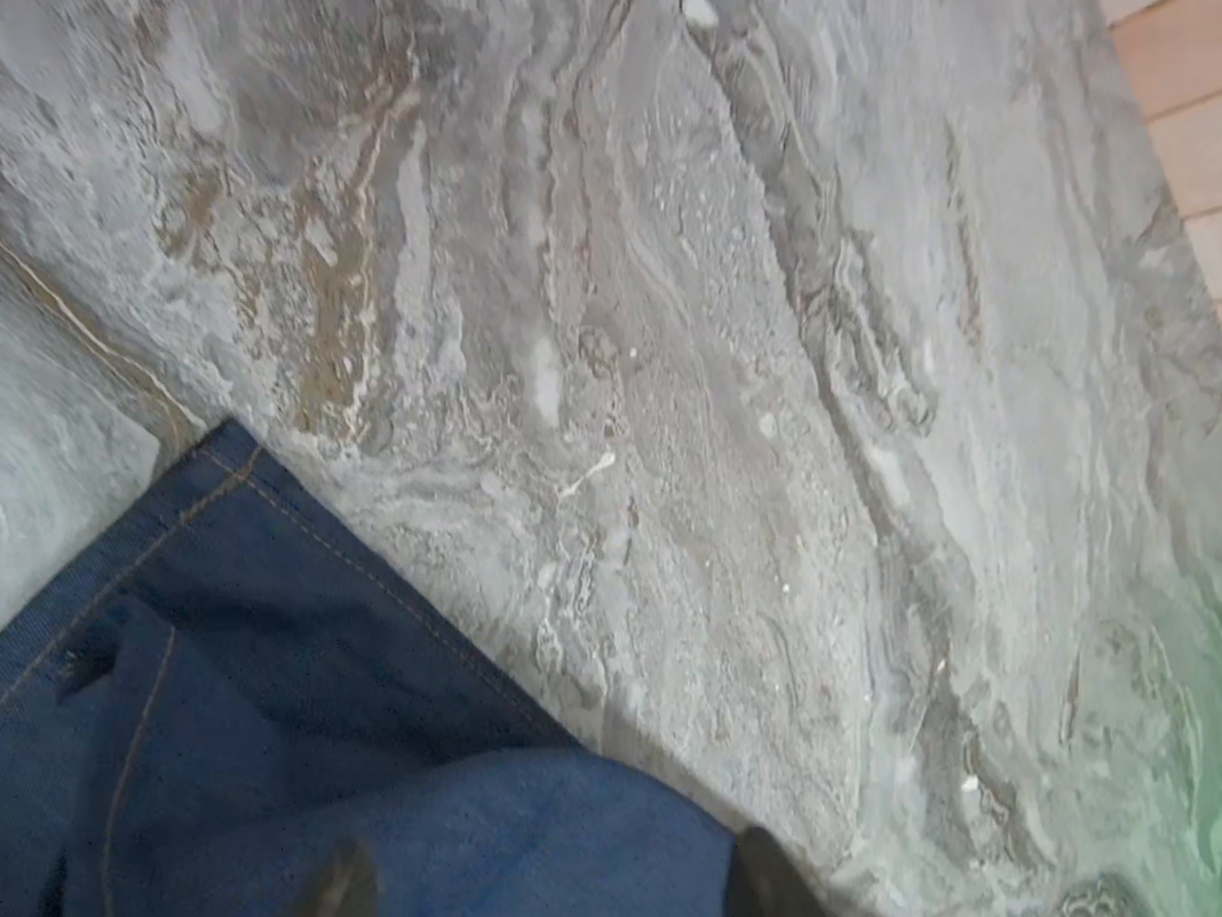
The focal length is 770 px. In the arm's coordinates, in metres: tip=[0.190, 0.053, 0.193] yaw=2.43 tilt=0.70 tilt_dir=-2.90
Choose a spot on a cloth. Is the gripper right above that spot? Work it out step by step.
Cloth: pixel (231, 708)
Where the gripper would land: (299, 645)
Gap right in the image ~ -0.021 m
Gap up in the image ~ -0.017 m
Image right, in the arm's axes = (cos(yaw), sin(yaw)) = (cos(2.43), sin(2.43)) = (-0.757, 0.653)
Image up, in the arm's axes = (-sin(yaw), cos(yaw)) = (-0.653, -0.757)
Move = gap right * image right + gap up * image up = -0.021 * (-0.757, 0.653) + (-0.017) * (-0.653, -0.757) = (0.027, -0.001) m
New position = tip + move = (0.190, 0.053) + (0.027, -0.001) = (0.217, 0.052) m
Length of the move = sqrt(0.027**2 + (-0.001)**2) = 0.027 m
Lined up (within 0.02 m)? 0.027 >= 0.02, so no
